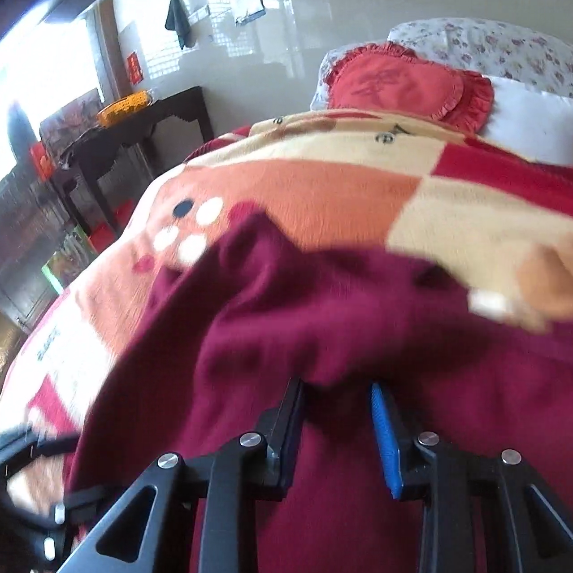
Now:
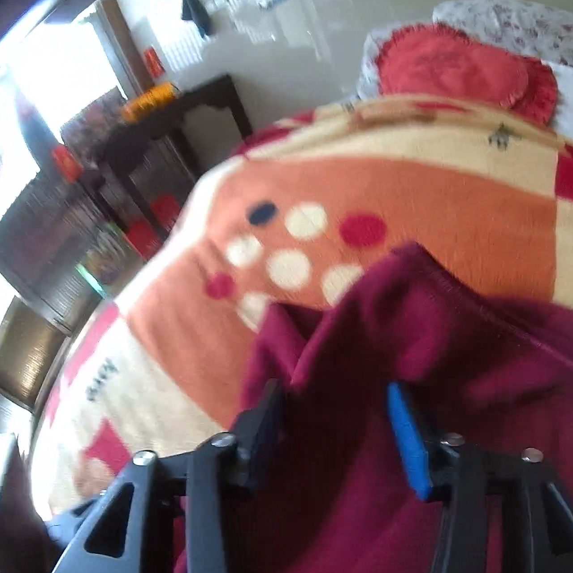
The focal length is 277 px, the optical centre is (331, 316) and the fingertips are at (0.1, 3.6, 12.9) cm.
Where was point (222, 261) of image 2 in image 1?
[149, 246]
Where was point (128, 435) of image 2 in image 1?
[61, 386]
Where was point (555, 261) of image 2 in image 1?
[399, 221]
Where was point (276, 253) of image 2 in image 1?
[186, 237]
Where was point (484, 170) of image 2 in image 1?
[359, 160]
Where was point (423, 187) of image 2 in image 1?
[299, 178]
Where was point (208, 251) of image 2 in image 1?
[141, 239]
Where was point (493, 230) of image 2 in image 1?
[345, 202]
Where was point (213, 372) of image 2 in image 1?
[126, 327]
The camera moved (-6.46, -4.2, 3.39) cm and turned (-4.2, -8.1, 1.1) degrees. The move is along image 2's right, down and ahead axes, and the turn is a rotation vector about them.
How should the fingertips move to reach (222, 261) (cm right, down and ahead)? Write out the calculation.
In image 1: (149, 246)
Lens distortion: too large to triangulate
Depth ≈ 23.1 cm
Right of the camera ≈ -9.7 cm
Down from the camera ≈ -4.9 cm
Offset = (right, down, depth) − fingertips = (-9.7, -4.9, 23.1) − (0.1, 3.6, 12.9) = (-9.8, -8.5, 10.2) cm
If I closed now, would that point be between the fingertips? no
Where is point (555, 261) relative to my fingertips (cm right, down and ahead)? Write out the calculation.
In image 1: (399, 221)
Lens distortion: too large to triangulate
Depth ≈ 11.7 cm
Right of the camera ≈ 12.8 cm
Down from the camera ≈ -3.1 cm
Offset = (right, down, depth) − fingertips = (12.8, -3.1, 11.7) − (0.1, 3.6, 12.9) = (12.7, -6.7, -1.2) cm
If I closed now, would that point be between the fingertips? no
